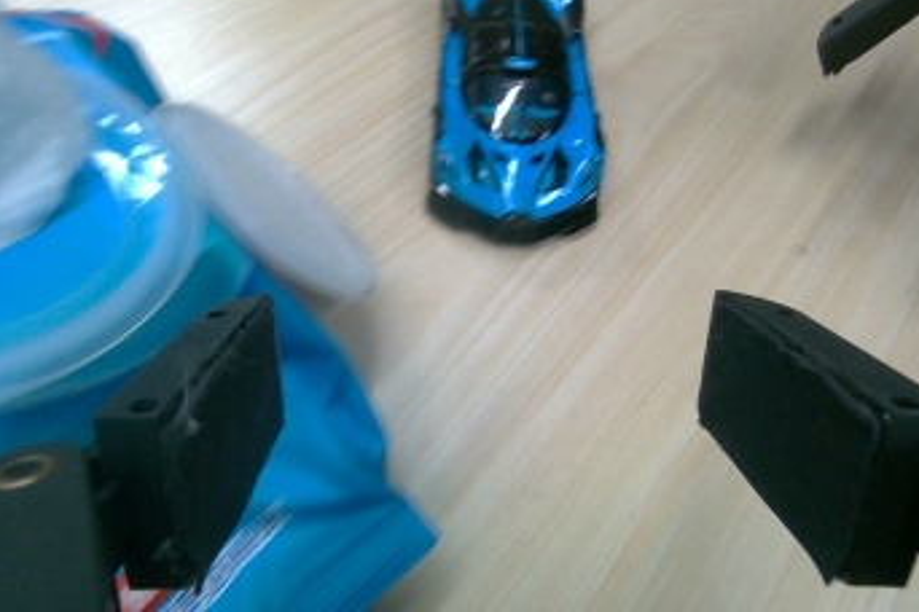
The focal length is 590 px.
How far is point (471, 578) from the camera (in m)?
0.16
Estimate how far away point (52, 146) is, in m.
0.12
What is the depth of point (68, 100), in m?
0.12
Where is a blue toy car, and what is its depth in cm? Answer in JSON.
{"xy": [519, 148], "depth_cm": 21.9}
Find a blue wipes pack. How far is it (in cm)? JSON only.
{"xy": [9, 334], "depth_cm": 10.7}
